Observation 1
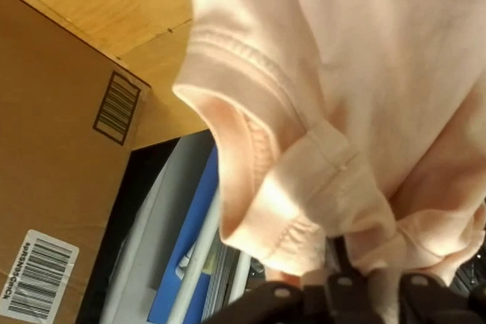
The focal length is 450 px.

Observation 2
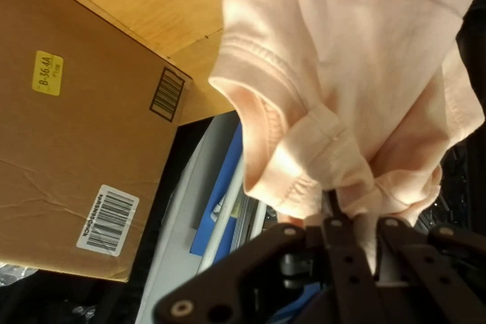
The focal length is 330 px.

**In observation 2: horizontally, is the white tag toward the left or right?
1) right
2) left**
2)

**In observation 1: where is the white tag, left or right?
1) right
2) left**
2)

